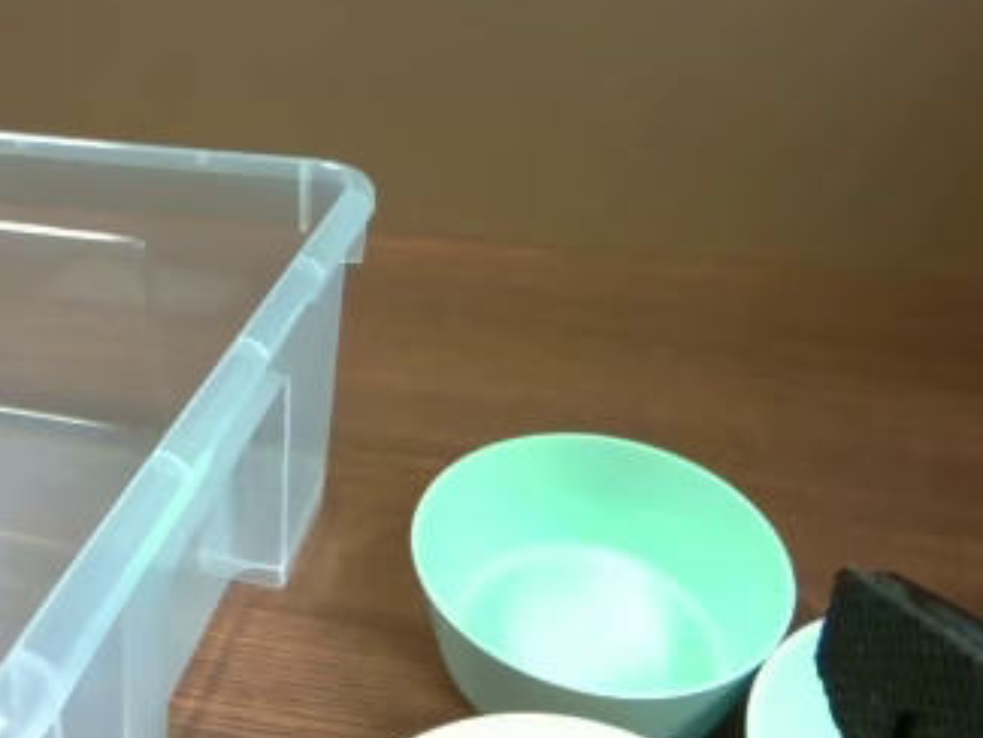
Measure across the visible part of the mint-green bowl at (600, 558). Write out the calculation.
Real span ~ 11.5 cm
Edge pixels: (412, 550), (787, 618)
Apparent span = sqrt((787 - 412)**2 + (618 - 550)**2) = 381 px
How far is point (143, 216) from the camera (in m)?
0.39
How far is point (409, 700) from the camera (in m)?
0.31
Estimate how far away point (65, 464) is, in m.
0.42
